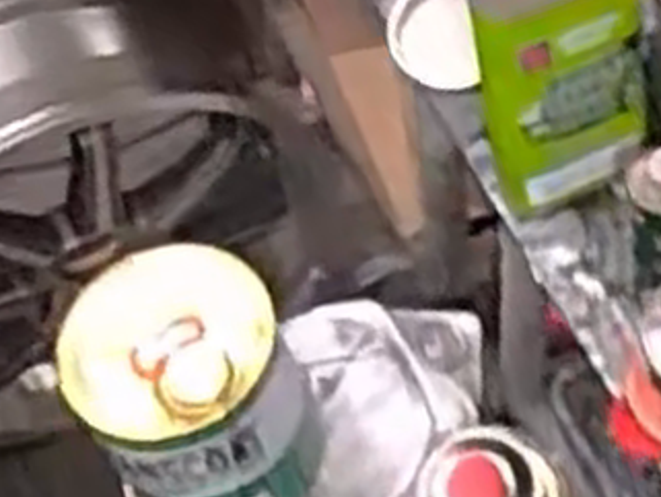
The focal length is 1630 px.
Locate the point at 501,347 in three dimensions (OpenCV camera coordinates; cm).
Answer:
(16.4, 9.6, 157.4)

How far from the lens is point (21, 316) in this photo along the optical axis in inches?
58.63

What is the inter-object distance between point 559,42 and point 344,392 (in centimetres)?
48.0

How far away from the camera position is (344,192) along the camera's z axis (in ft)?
6.09

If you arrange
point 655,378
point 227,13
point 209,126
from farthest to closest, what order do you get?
point 227,13 → point 209,126 → point 655,378

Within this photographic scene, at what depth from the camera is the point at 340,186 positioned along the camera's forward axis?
1849mm

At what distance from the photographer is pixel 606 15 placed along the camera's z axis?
1.03m

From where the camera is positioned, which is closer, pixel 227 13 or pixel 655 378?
pixel 655 378

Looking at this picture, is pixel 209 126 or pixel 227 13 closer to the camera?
pixel 209 126

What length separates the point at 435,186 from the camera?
66.14 inches

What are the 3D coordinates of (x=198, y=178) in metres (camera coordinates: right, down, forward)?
(-0.115, -0.063, 1.477)

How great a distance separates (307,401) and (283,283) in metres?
0.37

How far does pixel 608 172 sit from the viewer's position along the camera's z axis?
1.14 m

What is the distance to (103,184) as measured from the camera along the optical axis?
144.0cm

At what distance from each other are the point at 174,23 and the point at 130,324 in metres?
0.42

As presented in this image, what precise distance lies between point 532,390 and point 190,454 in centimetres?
44.2

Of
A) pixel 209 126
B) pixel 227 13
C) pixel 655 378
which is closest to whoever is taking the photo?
pixel 655 378

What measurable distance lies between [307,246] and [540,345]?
36.4 cm

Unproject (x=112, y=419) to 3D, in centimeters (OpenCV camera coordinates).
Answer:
(-15.5, 12.2, 122.5)

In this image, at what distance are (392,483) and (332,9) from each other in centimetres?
61.3

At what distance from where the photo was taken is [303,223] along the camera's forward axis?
72.51 inches

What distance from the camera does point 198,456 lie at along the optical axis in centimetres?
125.9

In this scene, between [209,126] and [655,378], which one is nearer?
[655,378]
